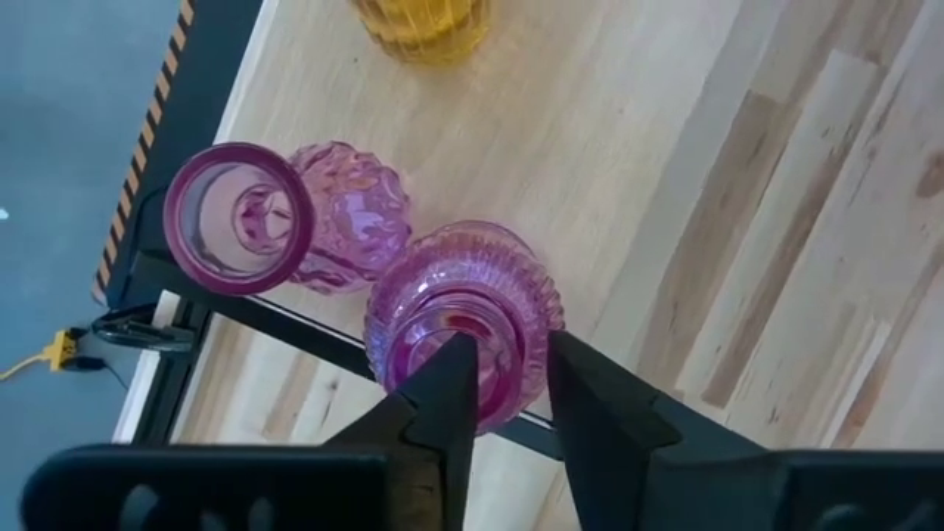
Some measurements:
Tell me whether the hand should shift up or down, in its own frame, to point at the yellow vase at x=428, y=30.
up
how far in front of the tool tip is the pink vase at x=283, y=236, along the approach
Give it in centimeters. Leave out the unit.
2.0
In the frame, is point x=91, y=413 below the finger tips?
yes
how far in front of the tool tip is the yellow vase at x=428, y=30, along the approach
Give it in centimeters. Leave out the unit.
10.2
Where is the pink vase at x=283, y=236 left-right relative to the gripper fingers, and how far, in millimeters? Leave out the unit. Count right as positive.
-59
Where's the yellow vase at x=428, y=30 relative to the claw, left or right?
left
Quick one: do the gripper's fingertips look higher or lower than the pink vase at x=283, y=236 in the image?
lower
